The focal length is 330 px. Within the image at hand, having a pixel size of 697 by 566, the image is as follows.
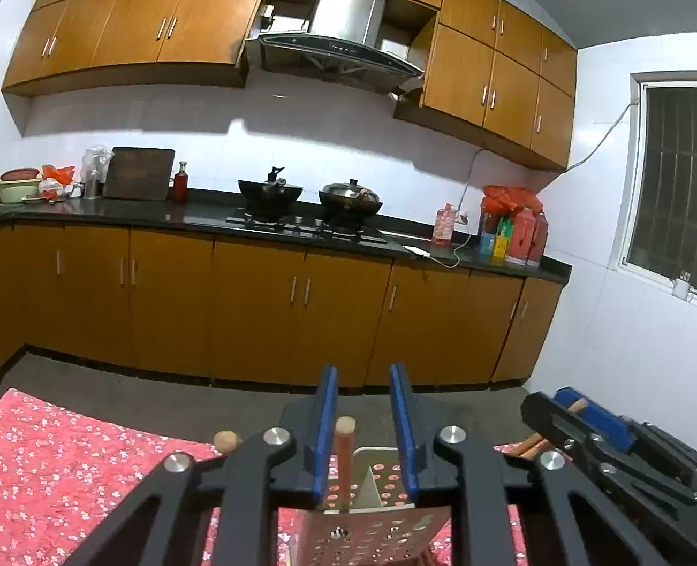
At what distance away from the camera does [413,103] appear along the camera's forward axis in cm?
151.1

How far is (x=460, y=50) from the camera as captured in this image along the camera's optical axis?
1.353 m

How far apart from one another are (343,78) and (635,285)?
190.7 centimetres

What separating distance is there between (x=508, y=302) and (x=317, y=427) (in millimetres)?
1769

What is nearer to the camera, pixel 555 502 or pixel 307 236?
pixel 555 502

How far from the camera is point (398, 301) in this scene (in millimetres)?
1471

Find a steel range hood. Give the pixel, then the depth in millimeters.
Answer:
[336,46], 1179 millimeters

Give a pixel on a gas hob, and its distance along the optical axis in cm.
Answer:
[307,223], 147.8 cm

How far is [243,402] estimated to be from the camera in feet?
4.493

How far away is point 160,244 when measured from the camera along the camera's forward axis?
115.6 cm

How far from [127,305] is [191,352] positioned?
365 mm

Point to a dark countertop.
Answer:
(194,212)

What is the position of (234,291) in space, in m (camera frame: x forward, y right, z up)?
(1.290, -0.465, -0.032)

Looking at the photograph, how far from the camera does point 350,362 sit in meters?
1.527

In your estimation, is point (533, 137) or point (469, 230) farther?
point (469, 230)

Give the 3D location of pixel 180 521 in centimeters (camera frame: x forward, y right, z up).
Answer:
(4.8, -3.6, -4.8)

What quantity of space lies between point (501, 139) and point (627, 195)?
82.2 centimetres

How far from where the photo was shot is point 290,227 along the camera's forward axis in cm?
137.5

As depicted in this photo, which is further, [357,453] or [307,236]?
[307,236]

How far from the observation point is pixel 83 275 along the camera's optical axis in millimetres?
1095
